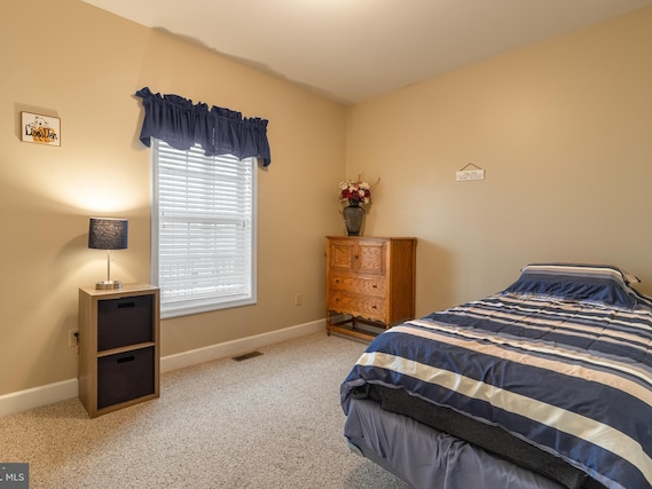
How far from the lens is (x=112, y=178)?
8.32 feet

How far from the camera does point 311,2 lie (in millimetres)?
2386

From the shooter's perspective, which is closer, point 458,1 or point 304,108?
point 458,1

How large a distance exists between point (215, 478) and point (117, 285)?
1.41m

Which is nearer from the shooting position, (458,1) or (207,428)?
(207,428)

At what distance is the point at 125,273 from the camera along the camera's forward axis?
260 cm

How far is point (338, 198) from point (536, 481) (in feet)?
11.3

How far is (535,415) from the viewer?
1.12 meters

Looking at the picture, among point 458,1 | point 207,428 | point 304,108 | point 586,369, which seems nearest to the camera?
point 586,369

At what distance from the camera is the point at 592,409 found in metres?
1.04

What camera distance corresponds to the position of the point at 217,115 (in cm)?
305

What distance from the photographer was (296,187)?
3.77 metres

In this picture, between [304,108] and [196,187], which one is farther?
[304,108]

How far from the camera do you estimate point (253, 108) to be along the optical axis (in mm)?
3367

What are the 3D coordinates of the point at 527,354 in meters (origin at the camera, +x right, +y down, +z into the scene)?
(0.76, 0.41, 1.34)

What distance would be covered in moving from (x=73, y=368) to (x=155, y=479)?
1.27m

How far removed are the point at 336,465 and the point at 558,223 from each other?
2504 mm

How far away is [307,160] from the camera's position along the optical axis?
3.88 m

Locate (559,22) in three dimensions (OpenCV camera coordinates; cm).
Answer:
(174, -166, 266)

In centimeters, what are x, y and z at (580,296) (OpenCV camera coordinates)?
(166, 34, 233)

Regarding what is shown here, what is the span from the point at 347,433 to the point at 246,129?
8.76 ft

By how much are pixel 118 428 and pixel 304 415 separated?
3.55 feet

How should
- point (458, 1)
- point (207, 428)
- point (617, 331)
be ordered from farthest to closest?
point (458, 1)
point (207, 428)
point (617, 331)
